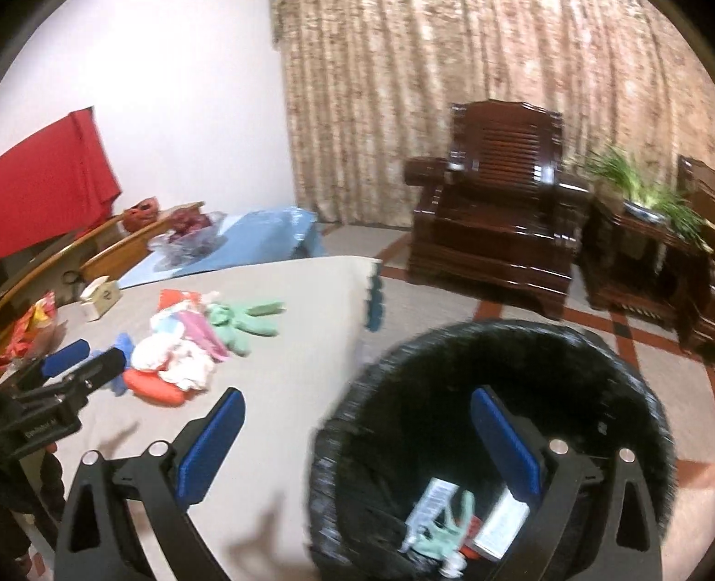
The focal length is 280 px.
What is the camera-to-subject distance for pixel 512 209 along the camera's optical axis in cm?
132.8

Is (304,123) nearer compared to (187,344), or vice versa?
(187,344)

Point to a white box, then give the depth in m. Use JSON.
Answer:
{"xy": [502, 530], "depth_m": 0.189}

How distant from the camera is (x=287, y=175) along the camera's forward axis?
97.02 inches

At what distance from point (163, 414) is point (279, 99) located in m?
2.727

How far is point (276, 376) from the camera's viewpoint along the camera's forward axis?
0.997ft

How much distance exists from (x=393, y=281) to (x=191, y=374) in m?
1.265

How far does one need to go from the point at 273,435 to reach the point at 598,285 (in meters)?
1.492

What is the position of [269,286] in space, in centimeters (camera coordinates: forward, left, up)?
(49.9, 16.1, 0.8)

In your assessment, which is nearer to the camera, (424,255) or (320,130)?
(424,255)

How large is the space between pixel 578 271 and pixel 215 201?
257.4cm

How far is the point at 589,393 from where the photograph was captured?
0.696 ft

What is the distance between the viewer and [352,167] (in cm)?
220.0

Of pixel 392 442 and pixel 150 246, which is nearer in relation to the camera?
pixel 392 442

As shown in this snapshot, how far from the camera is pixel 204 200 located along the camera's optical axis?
180.1cm

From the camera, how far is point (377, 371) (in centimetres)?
25.1

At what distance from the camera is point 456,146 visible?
1488 mm

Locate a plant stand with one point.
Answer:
(647, 233)

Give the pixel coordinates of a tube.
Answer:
[429, 509]

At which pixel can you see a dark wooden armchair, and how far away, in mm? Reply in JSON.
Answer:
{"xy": [495, 215], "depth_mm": 1241}

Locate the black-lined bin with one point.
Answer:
(633, 390)

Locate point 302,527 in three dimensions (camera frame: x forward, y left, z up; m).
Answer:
(0.154, 0.042, -0.179)
